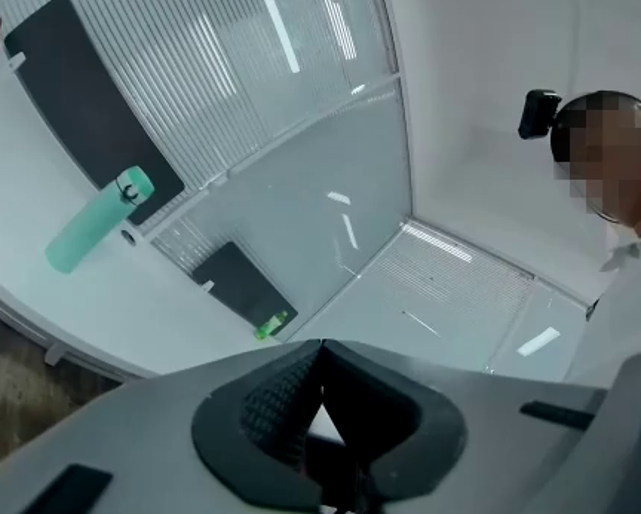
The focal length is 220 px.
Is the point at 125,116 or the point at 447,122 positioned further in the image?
the point at 447,122

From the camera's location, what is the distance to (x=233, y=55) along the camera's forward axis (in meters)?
0.602

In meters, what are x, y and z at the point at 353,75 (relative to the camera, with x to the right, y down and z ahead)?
(0.174, -0.938, 0.935)

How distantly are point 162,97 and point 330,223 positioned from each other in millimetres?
1056

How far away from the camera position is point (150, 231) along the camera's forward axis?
0.730m

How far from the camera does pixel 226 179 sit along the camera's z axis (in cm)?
82.6

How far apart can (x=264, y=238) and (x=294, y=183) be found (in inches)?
12.36

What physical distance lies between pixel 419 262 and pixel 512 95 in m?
1.433

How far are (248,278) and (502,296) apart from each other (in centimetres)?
169.8

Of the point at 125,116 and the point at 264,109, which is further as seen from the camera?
the point at 264,109

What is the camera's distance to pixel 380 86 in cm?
107.3

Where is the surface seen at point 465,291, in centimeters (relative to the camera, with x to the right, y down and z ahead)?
(105.3, 27.3, 147.5)

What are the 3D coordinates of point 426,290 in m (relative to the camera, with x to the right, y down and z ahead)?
(0.791, 0.260, 1.587)

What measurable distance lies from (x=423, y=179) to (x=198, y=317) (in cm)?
188.7

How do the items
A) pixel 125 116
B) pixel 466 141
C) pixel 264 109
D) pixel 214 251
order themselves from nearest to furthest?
pixel 125 116
pixel 264 109
pixel 214 251
pixel 466 141

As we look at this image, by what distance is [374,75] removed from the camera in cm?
100.8

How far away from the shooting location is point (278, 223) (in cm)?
111.4

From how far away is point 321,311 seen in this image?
1.760m

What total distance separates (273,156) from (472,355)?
1634mm

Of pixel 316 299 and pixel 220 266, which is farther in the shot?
pixel 316 299

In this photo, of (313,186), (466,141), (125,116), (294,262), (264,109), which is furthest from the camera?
(466,141)

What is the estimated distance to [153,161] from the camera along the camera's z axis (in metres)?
0.606

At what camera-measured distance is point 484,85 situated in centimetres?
110.9
